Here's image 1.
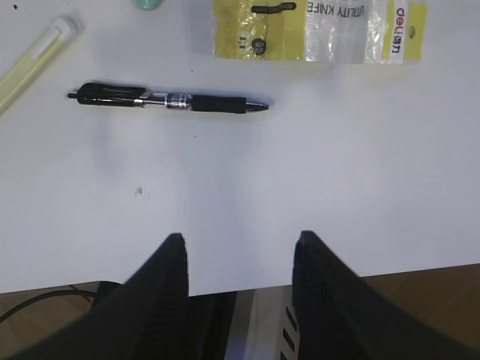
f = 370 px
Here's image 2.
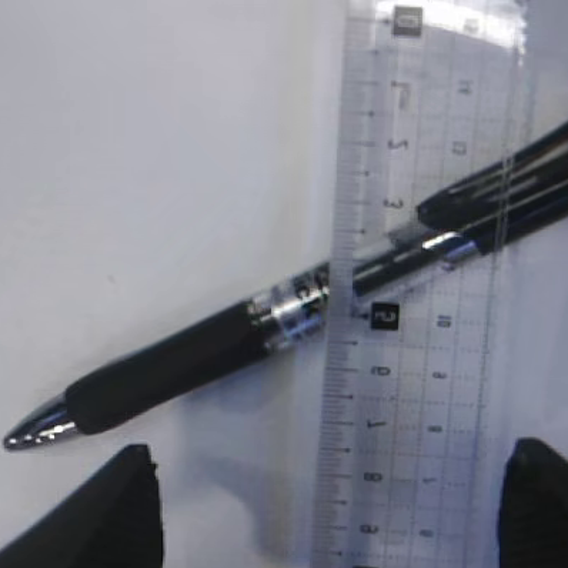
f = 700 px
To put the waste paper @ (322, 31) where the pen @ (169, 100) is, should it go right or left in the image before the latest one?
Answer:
left
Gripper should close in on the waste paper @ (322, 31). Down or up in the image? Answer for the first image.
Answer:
up
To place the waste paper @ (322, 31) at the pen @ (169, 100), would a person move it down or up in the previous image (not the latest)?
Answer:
down
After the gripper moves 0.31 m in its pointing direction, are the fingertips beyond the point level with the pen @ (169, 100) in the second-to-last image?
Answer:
yes
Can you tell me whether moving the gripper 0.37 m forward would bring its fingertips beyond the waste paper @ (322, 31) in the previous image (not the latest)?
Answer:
yes
